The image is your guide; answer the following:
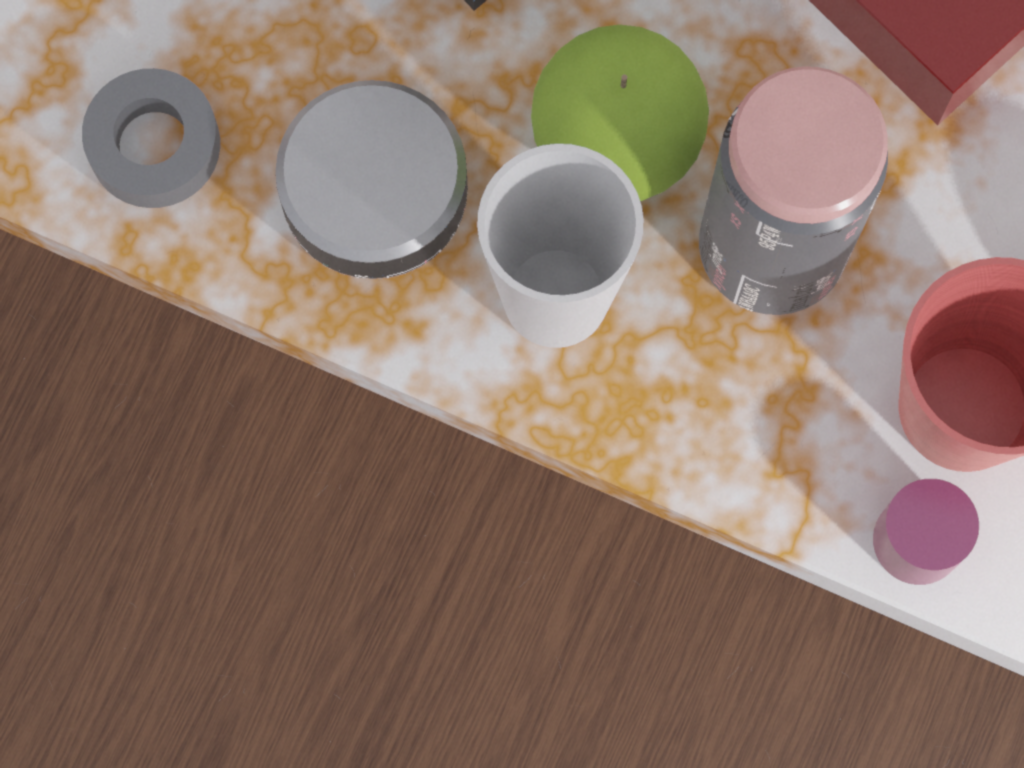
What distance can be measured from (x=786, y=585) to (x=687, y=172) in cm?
67.1

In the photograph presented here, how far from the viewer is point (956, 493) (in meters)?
1.07

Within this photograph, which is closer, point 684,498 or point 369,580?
point 684,498

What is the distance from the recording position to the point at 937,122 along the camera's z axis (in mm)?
1143

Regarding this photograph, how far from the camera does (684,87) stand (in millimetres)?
1084

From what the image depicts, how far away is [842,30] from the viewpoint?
115.4 cm

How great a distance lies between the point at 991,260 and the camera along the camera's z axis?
40.64 inches

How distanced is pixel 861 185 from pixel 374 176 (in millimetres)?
232

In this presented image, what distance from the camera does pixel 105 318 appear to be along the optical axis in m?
1.80

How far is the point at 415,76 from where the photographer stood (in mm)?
1153

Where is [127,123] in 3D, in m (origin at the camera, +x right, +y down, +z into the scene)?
(-0.176, -0.120, 1.145)

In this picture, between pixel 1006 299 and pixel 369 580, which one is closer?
pixel 1006 299

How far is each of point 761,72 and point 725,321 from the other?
0.12m

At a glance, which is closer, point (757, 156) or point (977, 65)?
point (757, 156)

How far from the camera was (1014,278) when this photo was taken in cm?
104.3

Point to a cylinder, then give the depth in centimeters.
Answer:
[926,531], 106.2 centimeters

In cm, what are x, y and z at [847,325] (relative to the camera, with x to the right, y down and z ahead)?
(15.1, -2.6, 112.5)

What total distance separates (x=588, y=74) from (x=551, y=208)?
60mm
